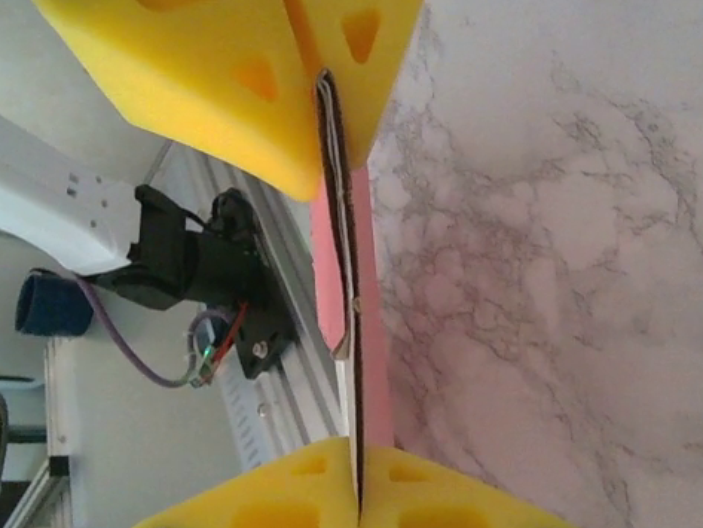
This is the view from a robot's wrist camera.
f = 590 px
estimated depth of the spot at 381,275: 42 centimetres
Euclidean distance the spot at 360,98 to the spot at 88,406: 85 centimetres
real distance the spot at 381,275 to the spot at 182,281: 17 centimetres
the spot at 133,27-the spot at 88,406 closer to camera: the spot at 133,27
